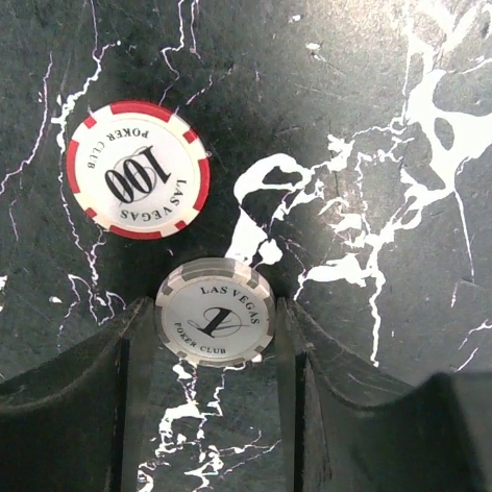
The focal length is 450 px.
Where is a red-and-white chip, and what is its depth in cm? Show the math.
Position in the image: (139, 172)
Endpoints: (87, 119), (189, 221)
Size in pixels = sqrt((189 - 87)^2 + (221 - 119)^2) = 144 px
Physical size: about 3.9 cm
Distance = focal length * physical size / size in pixels = 450 * 3.9 / 144 = 12.2 cm
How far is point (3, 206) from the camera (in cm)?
13.5
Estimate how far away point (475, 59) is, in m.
0.113
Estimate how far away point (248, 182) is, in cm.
13.0
